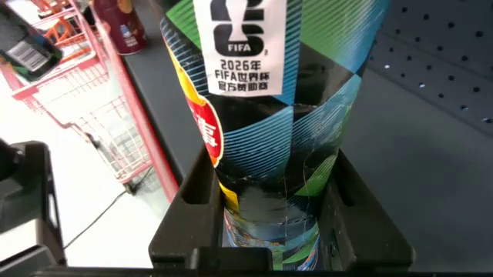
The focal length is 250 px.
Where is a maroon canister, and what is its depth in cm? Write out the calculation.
Position in the image: (115, 11)
Opposite edges: (109, 28), (137, 16)
Size in the image = sqrt((137 - 109)**2 + (28 - 16)**2) = 30 px
Physical size ~ 5.3 cm
Depth = focal length * physical size / size in the image = 250 * 5.3 / 30 = 44.2 cm
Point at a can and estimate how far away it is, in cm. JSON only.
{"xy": [29, 54], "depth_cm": 34.8}
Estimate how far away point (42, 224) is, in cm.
42.9
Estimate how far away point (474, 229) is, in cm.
20.7
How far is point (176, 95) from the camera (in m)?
0.373
